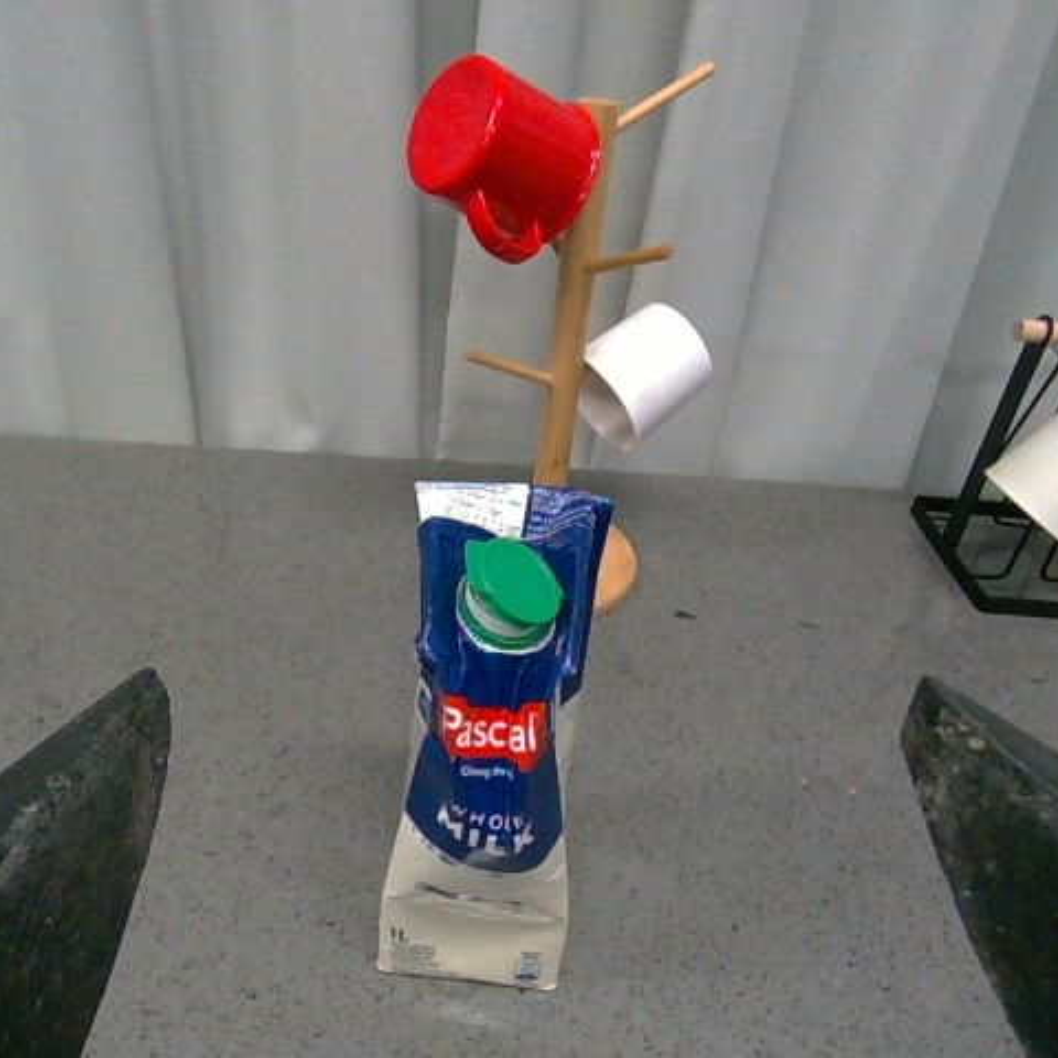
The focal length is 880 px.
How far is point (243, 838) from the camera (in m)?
0.408
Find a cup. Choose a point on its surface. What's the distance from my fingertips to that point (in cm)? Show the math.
Where the fingertips would meet: pixel (526, 729), depth ~ 10.2 cm
Cup: pixel (510, 153), depth ~ 40.4 cm
Ahead = object depth - fingertip depth = 40.4 - 10.2 = 30.2 cm
Right of the fingertips ~ 1.9 cm
Down from the fingertips ~ -20.1 cm
Straight-line distance = sqrt(ahead**2 + right**2 + down**2) = sqrt(30.2**2 + 1.9**2 + (-20.1)**2) = 36.3 cm
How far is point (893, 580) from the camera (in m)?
0.618
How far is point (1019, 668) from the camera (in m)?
0.546
